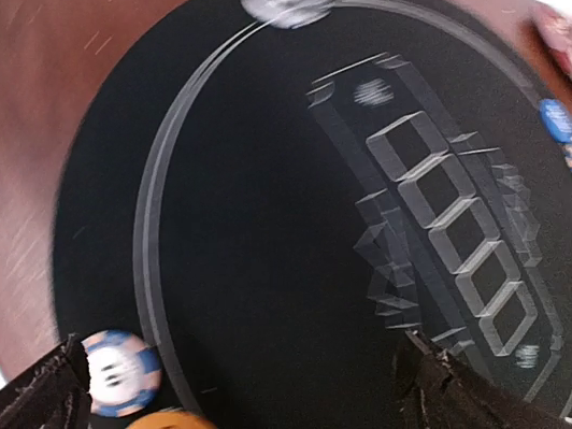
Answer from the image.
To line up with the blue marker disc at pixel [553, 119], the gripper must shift right.
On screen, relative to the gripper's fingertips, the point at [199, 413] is lower.
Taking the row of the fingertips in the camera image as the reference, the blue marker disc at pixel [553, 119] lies above it.
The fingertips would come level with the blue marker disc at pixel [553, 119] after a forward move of 20.1 centimetres.
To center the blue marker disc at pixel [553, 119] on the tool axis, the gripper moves 30.7 centimetres to the right and 2.5 centimetres up.
